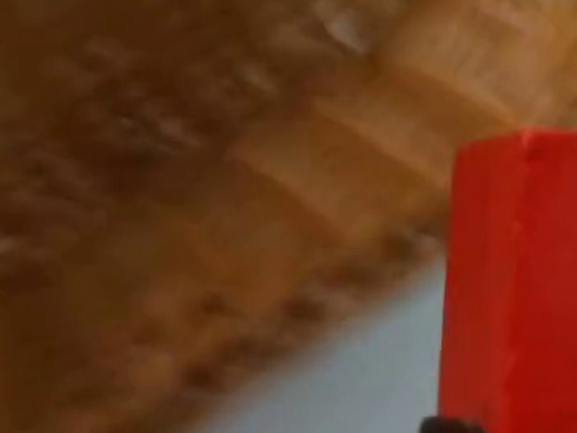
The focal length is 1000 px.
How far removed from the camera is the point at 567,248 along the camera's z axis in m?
0.106

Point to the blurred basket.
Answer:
[113,126]

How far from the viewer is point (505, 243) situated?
0.364 feet

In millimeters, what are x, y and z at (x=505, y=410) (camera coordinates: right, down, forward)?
(23, 20, 105)

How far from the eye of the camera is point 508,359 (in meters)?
0.106

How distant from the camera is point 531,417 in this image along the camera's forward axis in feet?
0.342

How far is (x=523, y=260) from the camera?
0.347 feet

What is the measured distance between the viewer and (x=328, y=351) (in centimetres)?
28.1

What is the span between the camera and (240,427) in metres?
0.273

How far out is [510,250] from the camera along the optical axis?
108 millimetres
